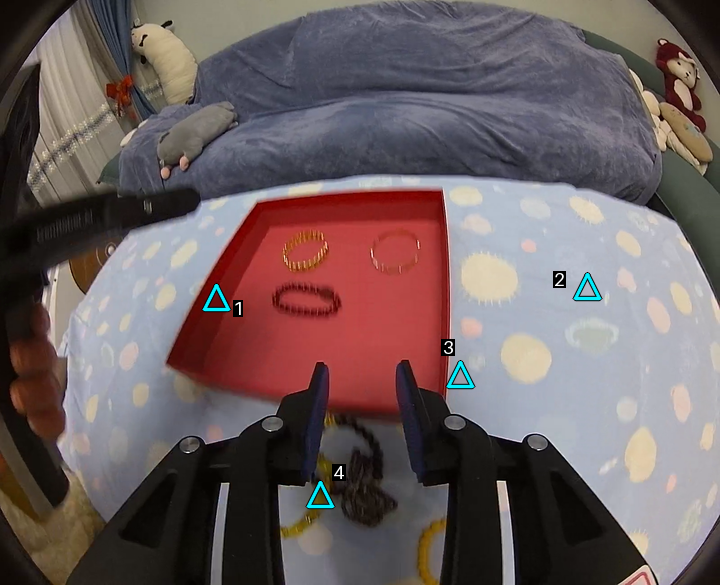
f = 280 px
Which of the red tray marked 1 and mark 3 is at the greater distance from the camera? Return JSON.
{"answer": "red tray marked 1"}
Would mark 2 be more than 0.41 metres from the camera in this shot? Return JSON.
{"answer": false}
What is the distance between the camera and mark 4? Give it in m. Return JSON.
{"answer_m": 0.171}
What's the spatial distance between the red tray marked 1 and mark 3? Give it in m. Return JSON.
{"answer_m": 0.259}
